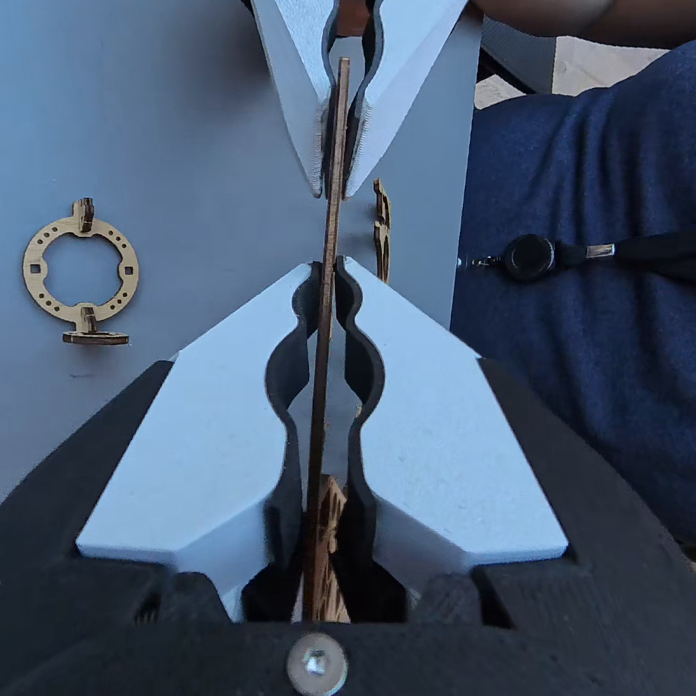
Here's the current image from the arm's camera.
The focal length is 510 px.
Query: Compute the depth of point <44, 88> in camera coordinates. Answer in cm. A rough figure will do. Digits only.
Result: 18
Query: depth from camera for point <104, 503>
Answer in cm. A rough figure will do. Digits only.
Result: 7
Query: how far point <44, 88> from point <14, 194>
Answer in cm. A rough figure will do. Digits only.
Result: 4
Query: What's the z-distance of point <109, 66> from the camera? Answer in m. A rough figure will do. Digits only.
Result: 0.19
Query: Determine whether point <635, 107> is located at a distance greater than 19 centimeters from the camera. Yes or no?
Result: Yes
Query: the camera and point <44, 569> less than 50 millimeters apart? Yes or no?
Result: No
